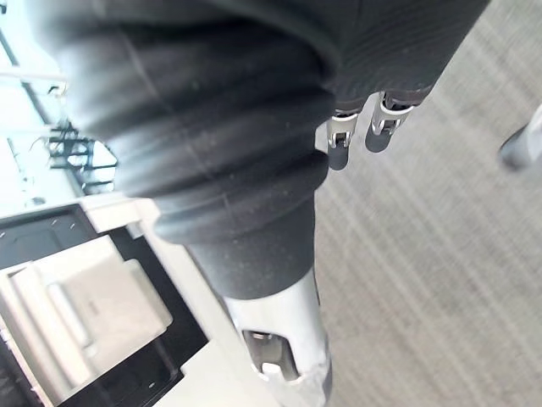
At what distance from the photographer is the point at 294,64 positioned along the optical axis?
5.9 centimetres

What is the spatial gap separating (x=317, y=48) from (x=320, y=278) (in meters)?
0.821

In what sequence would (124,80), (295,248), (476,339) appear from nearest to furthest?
(124,80), (295,248), (476,339)

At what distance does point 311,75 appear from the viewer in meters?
0.065

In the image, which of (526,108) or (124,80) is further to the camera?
(526,108)

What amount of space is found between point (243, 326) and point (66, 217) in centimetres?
85.6

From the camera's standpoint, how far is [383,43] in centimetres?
7.8

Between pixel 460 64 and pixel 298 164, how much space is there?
2.182ft

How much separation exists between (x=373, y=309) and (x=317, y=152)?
80.6 cm

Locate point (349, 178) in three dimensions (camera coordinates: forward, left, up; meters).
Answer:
(0.698, -0.232, 0.097)

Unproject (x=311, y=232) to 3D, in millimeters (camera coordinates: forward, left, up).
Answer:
(81, -15, -6)

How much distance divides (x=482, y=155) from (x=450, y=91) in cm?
15.1

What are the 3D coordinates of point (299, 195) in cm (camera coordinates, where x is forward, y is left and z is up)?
(6.8, -0.9, 0.5)

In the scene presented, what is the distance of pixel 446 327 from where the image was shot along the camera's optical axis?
0.665 meters

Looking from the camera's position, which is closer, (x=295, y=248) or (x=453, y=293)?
(x=295, y=248)

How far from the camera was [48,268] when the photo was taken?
60.8 cm

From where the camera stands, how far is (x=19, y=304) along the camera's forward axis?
53.6 cm

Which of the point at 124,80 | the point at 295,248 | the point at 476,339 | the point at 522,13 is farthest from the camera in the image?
the point at 476,339

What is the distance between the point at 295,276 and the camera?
7.5cm

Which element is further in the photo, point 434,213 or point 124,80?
point 434,213

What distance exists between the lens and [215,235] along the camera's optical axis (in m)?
0.061

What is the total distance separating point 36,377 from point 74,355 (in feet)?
0.240

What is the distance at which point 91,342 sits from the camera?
2.023ft
